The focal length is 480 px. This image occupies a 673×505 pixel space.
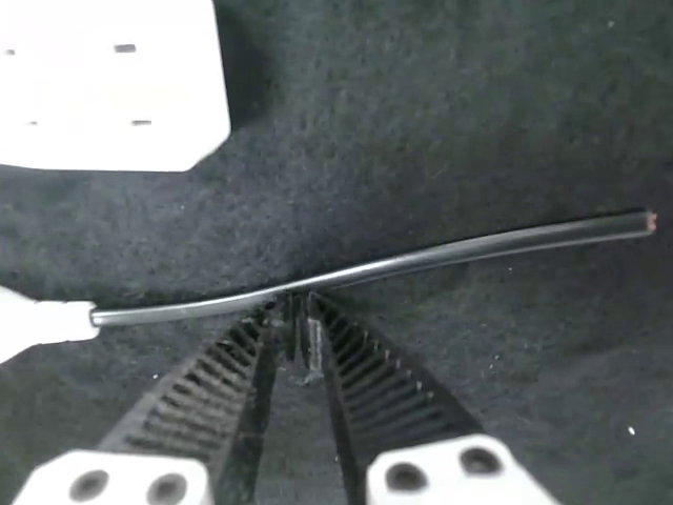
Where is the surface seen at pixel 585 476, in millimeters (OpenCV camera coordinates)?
(80, 72, 150)

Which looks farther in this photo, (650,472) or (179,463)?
(650,472)

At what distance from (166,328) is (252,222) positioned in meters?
0.042

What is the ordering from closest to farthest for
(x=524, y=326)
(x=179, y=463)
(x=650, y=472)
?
(x=179, y=463), (x=524, y=326), (x=650, y=472)

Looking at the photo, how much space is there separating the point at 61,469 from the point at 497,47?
10.9cm

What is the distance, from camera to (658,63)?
3.85 inches

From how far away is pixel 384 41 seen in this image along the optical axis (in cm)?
9.8

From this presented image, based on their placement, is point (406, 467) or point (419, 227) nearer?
point (406, 467)

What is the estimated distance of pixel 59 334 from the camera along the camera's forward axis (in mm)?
133

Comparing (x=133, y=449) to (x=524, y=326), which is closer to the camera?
(x=133, y=449)

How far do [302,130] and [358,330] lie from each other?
4.7cm

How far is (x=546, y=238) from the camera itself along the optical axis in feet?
0.373

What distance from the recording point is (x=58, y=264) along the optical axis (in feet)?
0.414

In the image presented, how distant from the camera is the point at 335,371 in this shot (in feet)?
0.329

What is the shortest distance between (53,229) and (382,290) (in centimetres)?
8.5

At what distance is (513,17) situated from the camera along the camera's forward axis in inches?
3.76

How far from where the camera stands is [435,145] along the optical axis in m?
0.107

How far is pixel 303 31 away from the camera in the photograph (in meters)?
0.099

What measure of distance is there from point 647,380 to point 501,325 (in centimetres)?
4.6

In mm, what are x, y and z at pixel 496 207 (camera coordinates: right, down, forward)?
(39, -9, 113)

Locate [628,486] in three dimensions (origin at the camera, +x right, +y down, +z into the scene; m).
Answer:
(0.095, 0.077, 0.151)

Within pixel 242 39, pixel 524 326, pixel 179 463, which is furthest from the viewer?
pixel 524 326

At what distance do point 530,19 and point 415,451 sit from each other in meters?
0.085
